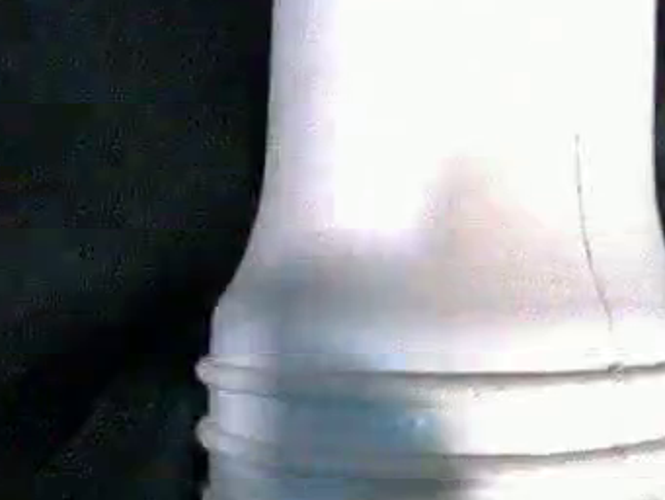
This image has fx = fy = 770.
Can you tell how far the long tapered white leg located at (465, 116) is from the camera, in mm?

71 mm

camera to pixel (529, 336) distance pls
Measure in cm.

6.6 cm

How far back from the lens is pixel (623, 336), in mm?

68 mm

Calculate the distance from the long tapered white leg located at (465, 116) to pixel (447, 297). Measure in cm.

1.7 cm

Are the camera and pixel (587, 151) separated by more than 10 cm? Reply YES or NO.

NO

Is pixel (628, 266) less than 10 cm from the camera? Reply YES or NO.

YES

